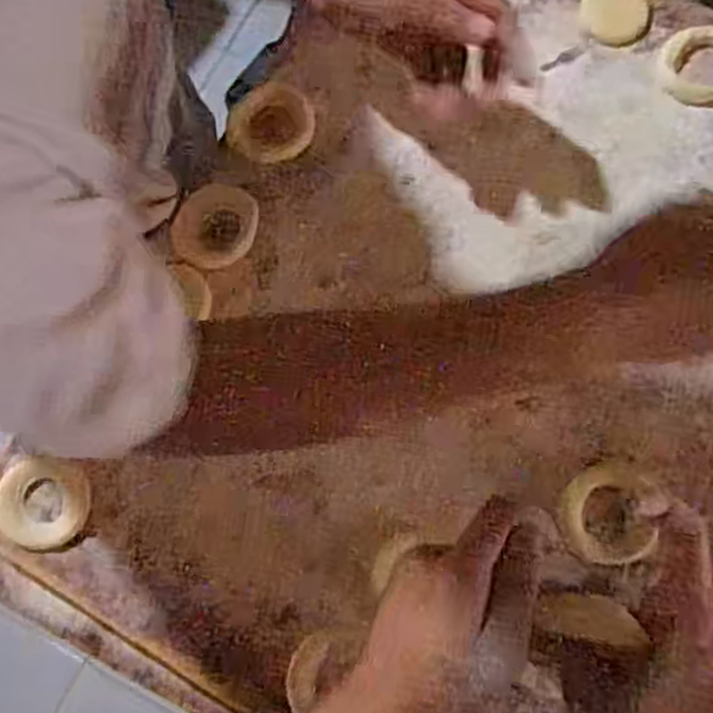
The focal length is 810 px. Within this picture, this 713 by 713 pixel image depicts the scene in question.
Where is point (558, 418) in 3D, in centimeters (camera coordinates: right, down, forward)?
(13.5, 4.1, 55.3)

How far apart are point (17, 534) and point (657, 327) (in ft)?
1.48

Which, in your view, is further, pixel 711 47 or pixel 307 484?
pixel 711 47

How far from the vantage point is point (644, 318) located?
562 mm

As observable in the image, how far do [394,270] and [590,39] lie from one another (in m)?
0.24

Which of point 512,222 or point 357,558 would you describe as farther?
point 512,222

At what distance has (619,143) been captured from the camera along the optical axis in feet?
2.05

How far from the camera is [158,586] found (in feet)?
1.72

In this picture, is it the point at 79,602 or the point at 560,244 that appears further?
the point at 560,244

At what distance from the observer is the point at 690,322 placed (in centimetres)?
56.3

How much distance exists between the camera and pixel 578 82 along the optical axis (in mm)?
630

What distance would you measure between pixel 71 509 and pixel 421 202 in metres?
0.33

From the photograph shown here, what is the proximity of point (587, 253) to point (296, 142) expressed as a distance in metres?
0.23

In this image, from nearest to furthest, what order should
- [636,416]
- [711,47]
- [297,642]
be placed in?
[297,642] < [636,416] < [711,47]

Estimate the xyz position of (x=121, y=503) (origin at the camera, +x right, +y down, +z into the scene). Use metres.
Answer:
(-0.158, 0.099, 0.533)

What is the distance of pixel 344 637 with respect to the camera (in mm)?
505

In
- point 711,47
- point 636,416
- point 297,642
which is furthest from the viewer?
point 711,47

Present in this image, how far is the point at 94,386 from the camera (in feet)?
1.19

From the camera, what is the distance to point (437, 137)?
0.62m

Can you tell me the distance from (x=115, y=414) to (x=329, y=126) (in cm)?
34.3

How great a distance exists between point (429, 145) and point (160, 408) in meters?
0.33

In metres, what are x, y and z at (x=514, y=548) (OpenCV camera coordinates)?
(0.078, 0.096, 0.410)

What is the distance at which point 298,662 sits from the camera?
1.642 ft
